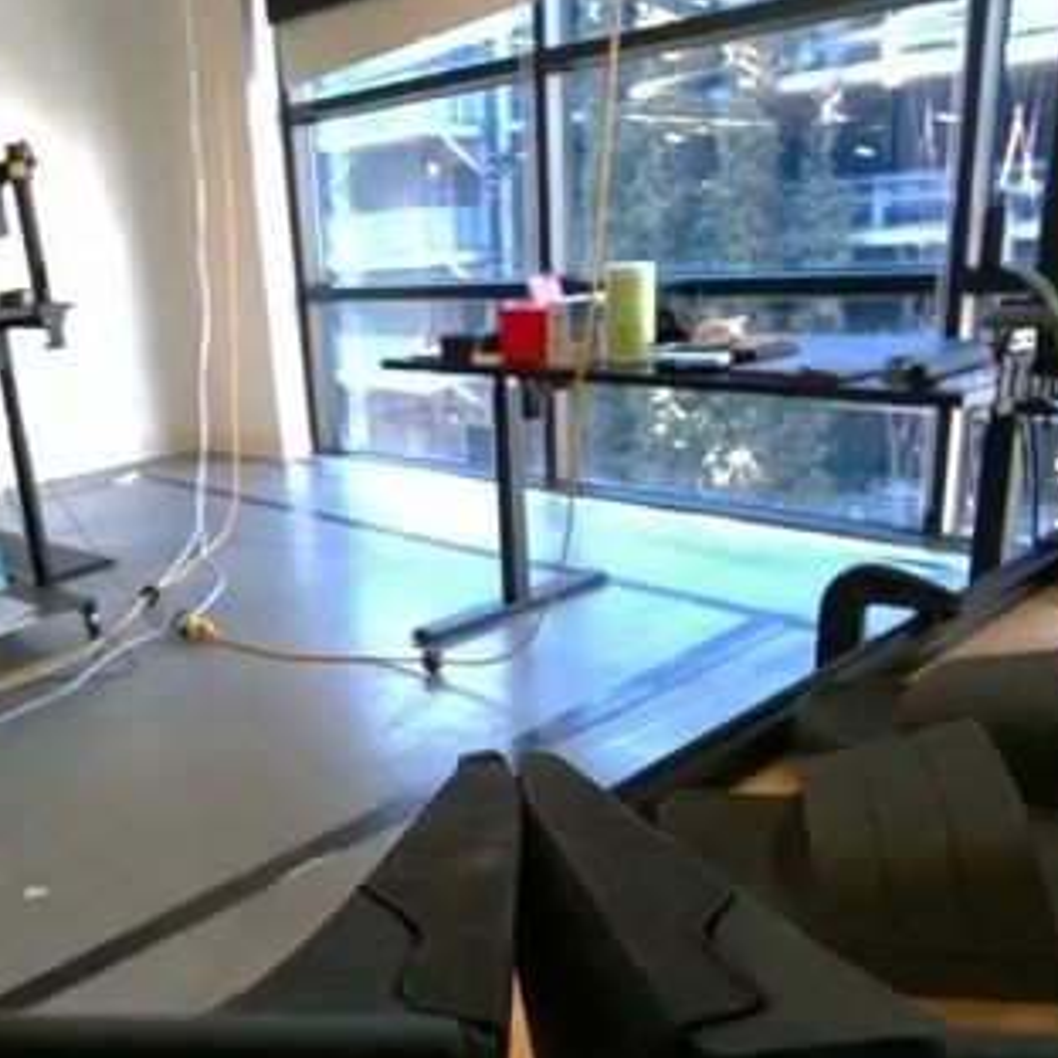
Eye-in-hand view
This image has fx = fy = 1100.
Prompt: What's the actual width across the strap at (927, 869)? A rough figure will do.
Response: 7 cm

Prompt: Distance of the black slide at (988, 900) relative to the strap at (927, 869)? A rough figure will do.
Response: 2 cm

